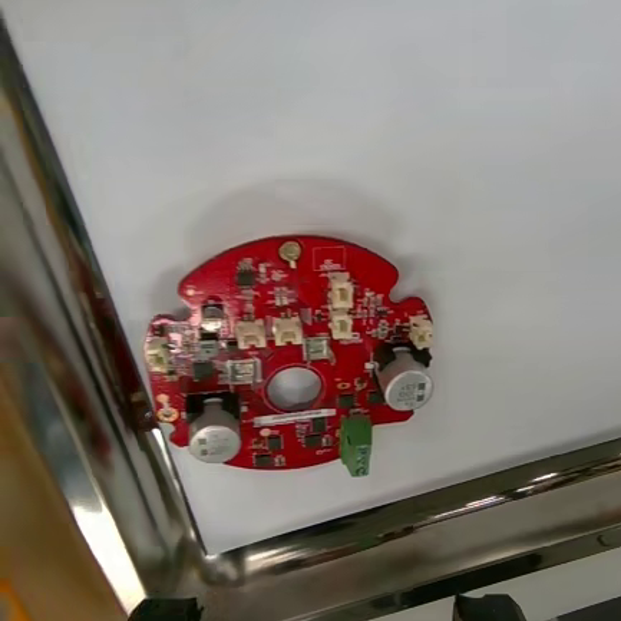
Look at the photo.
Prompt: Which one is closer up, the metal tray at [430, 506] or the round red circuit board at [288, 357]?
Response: the round red circuit board

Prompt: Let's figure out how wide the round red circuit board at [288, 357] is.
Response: approximately 9.1 centimetres

